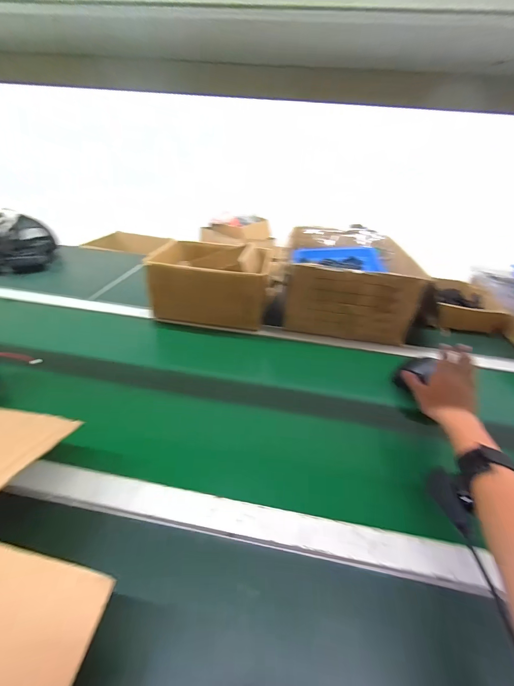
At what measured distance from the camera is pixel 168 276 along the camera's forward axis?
2.280 ft

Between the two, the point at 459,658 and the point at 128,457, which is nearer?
the point at 459,658

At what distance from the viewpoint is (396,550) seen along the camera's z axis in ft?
1.156

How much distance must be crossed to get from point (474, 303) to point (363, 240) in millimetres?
380

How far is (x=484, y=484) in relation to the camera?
1.016 ft

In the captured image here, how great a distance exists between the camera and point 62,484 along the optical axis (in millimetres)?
363

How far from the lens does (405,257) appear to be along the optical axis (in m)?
0.750

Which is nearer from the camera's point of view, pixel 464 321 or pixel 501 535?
pixel 501 535

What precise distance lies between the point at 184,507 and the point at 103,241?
2606 millimetres

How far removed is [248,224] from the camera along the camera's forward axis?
1871 mm

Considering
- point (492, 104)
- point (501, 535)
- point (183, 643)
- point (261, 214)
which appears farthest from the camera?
point (261, 214)

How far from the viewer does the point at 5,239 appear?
105.1 centimetres

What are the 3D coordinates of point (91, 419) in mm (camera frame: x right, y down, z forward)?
(-394, 183, 702)

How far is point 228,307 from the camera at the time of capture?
0.732 meters

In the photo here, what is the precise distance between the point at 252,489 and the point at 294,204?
2343mm

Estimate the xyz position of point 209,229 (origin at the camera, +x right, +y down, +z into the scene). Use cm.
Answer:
(-33.4, -79.5, 207.3)

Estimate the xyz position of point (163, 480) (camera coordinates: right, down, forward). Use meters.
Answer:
(-0.251, 0.369, 0.793)

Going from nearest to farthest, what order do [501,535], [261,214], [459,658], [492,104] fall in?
[501,535]
[459,658]
[492,104]
[261,214]

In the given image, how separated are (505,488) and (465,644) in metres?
0.168

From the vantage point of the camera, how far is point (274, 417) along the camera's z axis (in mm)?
889

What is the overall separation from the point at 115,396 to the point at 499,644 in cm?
76.6

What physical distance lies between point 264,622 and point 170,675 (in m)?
0.127

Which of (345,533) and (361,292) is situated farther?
(361,292)
